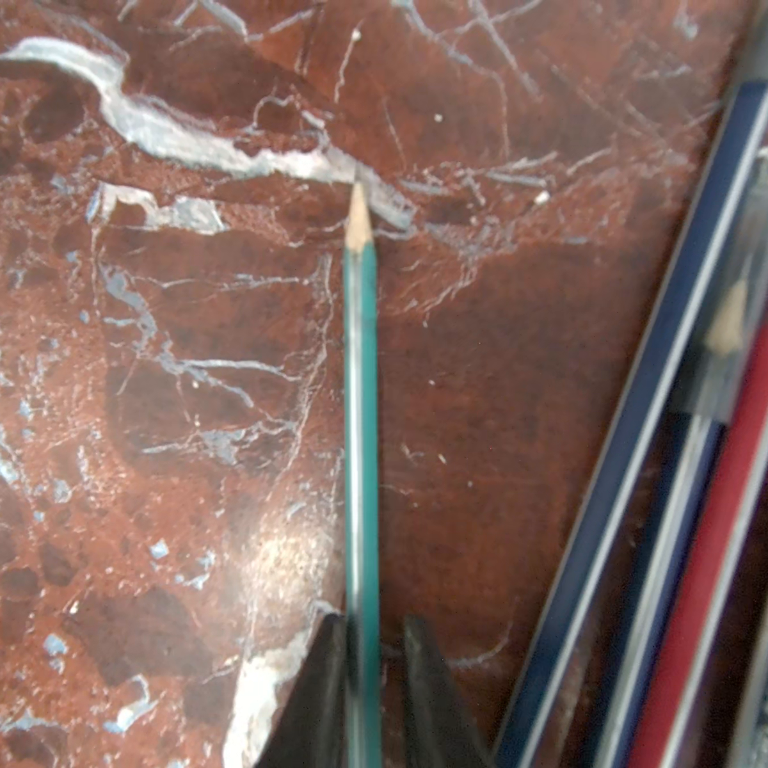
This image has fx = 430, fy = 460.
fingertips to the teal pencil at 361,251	79 millimeters.
